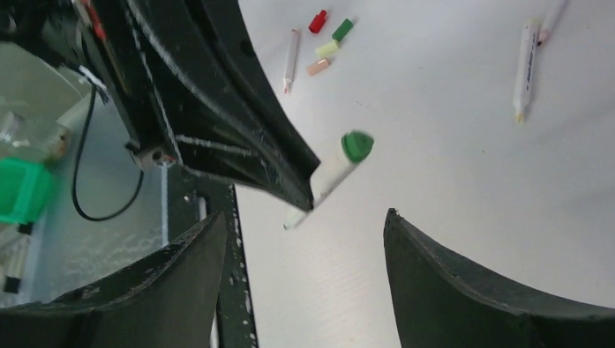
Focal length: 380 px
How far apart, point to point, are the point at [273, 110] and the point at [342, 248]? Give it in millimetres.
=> 229
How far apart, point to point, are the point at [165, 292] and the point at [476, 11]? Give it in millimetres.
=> 443
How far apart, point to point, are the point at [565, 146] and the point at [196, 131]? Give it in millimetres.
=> 292
